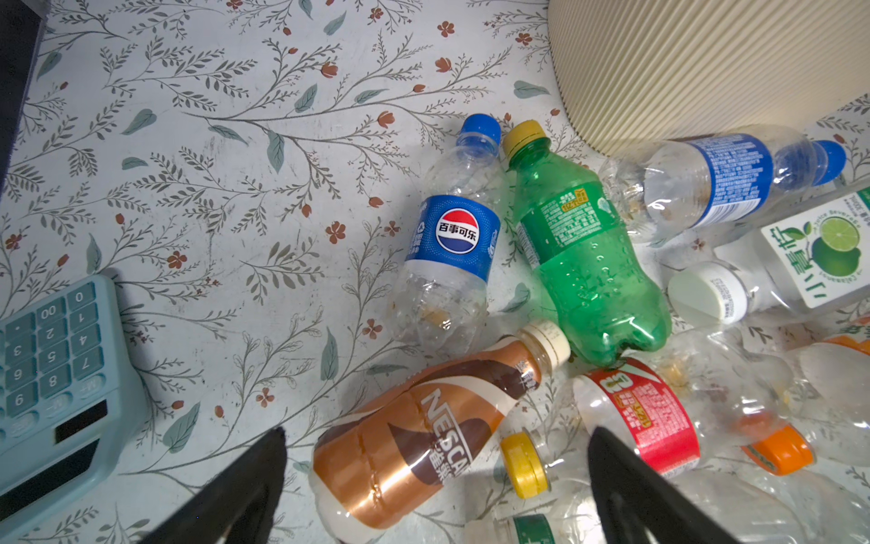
Down or up: in the picture, where is the calculator compared with the blue-labelled bottle at [436, 304]? down
Would a person carrying the green bottle at [611, 307] over to the blue-labelled bottle at [436, 304] have to move it toward the right or the left side of the photo? left
Locate the calculator first; is the green bottle at [611, 307] on its left or right side in the image? right
relative to the green bottle at [611, 307], is the calculator down or up in the photo down
